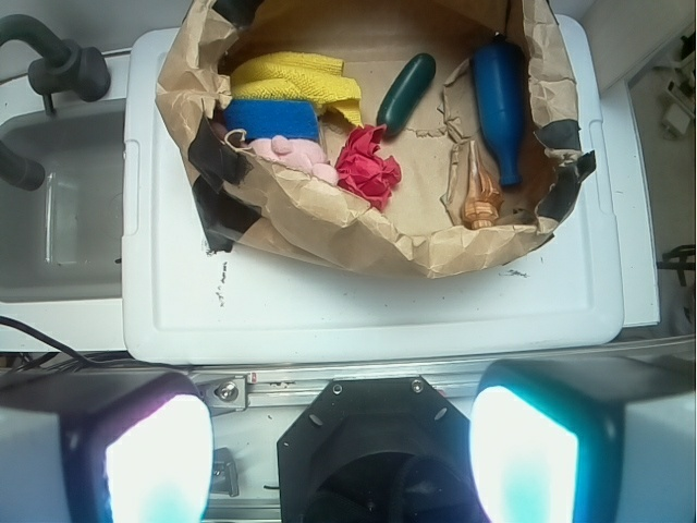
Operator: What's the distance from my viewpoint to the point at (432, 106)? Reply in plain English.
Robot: From where the picture was taken, the point at (432, 106) is about 27 centimeters away.
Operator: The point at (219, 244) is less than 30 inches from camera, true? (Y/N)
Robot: Y
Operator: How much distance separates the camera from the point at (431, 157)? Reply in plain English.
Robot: Seen from the camera, the point at (431, 157) lies at a depth of 26 centimeters.
